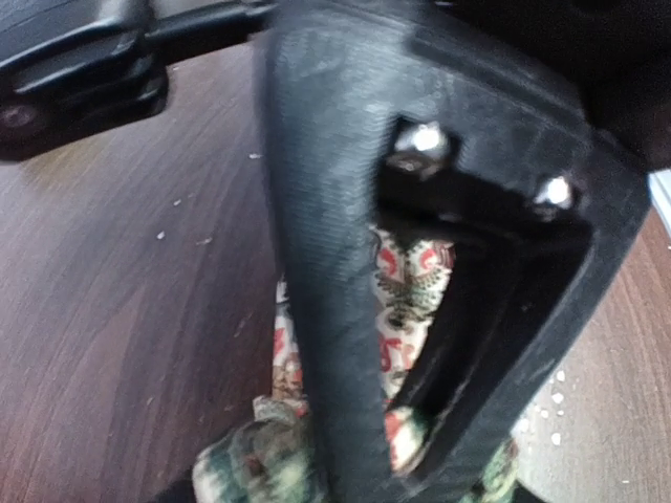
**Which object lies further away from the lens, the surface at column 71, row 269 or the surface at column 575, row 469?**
the surface at column 71, row 269

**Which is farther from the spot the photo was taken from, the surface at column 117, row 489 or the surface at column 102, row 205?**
the surface at column 102, row 205

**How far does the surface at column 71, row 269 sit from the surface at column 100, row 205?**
44 millimeters

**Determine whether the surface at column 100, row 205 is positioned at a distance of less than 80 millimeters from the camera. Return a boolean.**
false

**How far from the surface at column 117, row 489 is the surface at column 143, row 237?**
111 millimeters

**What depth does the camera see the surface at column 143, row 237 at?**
149 millimeters

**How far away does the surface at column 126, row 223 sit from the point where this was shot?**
155 millimeters

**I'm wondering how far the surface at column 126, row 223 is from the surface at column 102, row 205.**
30 millimeters

